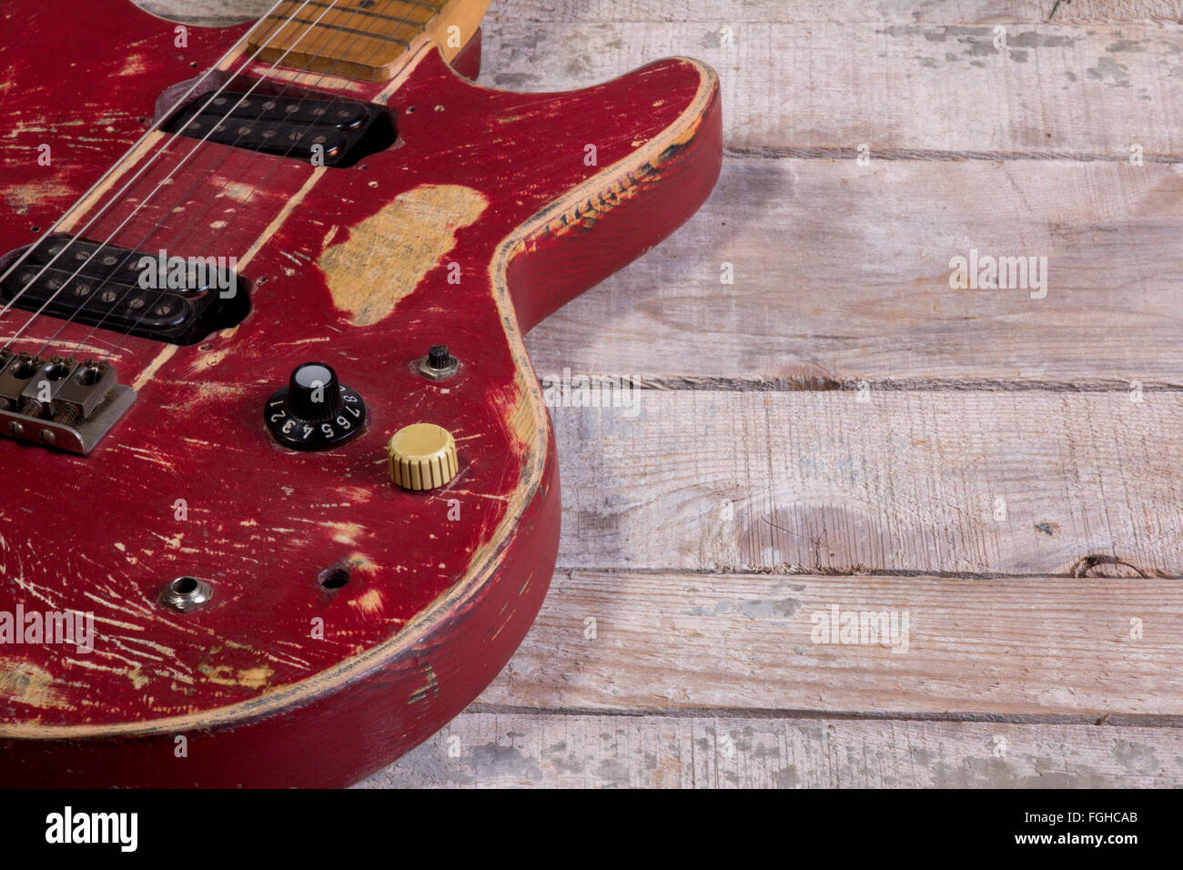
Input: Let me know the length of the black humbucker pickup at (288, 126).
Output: approx. 0.065 meters
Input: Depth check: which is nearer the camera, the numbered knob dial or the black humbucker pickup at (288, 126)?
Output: the numbered knob dial
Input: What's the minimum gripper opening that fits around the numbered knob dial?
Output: approx. 0.025 meters
